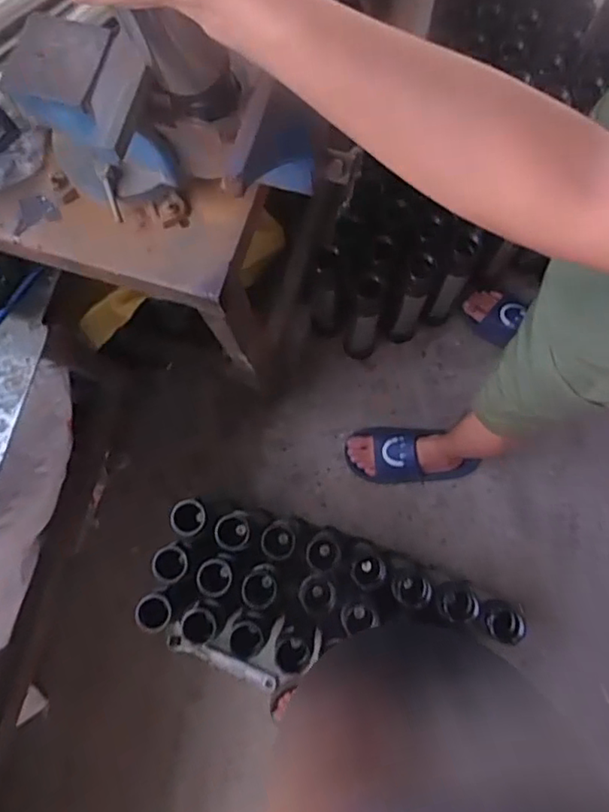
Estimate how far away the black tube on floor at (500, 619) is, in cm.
92.0
